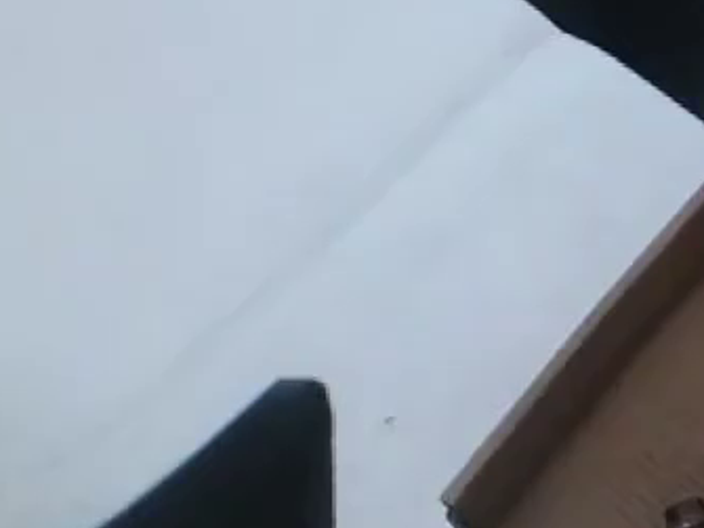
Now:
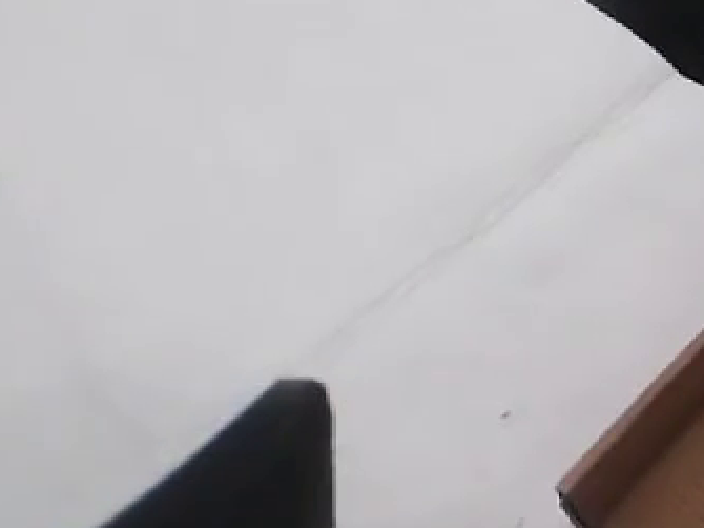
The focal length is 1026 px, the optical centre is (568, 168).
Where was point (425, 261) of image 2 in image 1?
[292, 255]
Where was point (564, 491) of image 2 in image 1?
[450, 500]
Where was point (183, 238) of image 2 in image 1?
[18, 248]
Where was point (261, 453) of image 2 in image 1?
on the gripper
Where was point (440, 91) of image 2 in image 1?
[301, 65]
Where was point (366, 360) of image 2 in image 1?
[230, 370]
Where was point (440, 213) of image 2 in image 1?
[306, 200]
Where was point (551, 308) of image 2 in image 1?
[432, 296]
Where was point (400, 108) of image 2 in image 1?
[257, 87]
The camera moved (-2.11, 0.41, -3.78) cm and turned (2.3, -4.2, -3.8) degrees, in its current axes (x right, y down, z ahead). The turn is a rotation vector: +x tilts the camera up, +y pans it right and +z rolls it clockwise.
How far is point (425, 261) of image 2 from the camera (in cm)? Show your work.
Match in image 1: (292, 255)
Lens distortion: small
Without the rotation = (292, 255) rotated by (-2.3, 4.2, 3.8) degrees = (364, 279)
Shift in x = 364 - 425 = -61 px
Pixels from centre = 364 - 568 = -204 px
Depth = (focal length × move right - pixels from centre × move ahead) / shift = (1026 × (-2.11) - (-204) × (-3.78)) / (-61) = (-2164.86 - 771.12) / (-61) = -2935.98 / (-61) = 48.1 cm
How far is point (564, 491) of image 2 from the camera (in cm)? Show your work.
Match in image 1: (450, 500)
Lens distortion: small
Without the rotation = (450, 500) rotated by (-2.3, 4.2, 3.8) degrees = (501, 538)
Shift in x = 501 - 564 = -63 px
Pixels from centre = 501 - 568 = -67 px
Depth = (focal length × move right - pixels from centre × move ahead) / shift = (1026 × (-2.11) - (-67) × (-3.78)) / (-63) = (-2164.86 - 253.26) / (-63) = -2418.12 / (-63) = 38.4 cm
